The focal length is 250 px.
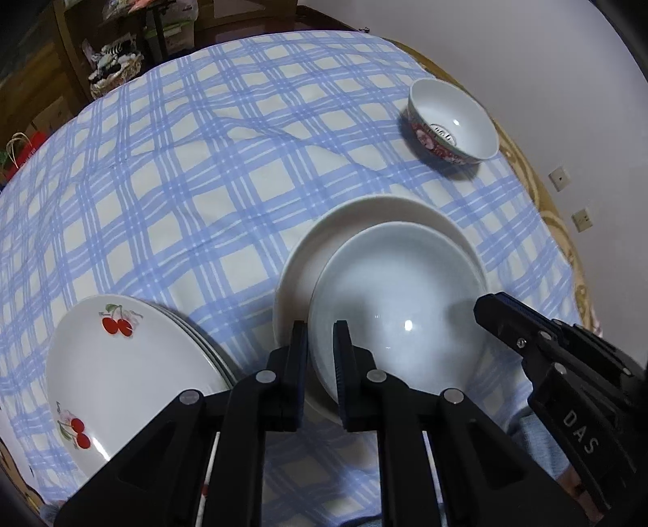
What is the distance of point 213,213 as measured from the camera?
17.8 centimetres

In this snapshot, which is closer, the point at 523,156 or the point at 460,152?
the point at 460,152

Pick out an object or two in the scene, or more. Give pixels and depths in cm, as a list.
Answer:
- small red-patterned bowl [454, 122]: 23.7 cm
- blue checked tablecloth [203, 183]: 18.0 cm
- pale blue-white deep plate [397, 300]: 14.4 cm
- wider cream plate [298, 268]: 12.5 cm

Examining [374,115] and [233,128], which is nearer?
[233,128]

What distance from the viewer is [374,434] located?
0.152 m

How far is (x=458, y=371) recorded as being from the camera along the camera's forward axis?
134 mm

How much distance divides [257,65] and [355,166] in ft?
0.713

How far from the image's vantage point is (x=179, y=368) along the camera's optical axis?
13.7cm

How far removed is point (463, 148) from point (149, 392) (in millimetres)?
388

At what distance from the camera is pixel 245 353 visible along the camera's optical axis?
0.156m

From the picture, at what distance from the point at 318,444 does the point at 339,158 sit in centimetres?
22.7

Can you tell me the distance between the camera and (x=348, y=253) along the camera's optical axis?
125 mm

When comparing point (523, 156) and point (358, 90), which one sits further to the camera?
point (523, 156)

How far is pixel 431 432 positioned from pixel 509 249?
0.235m

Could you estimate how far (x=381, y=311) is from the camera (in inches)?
5.63

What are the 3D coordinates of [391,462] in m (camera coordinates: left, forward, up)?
(-0.016, 0.043, -0.046)

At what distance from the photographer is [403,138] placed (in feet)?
0.766

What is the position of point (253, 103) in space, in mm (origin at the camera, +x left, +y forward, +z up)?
(74, 225, 175)
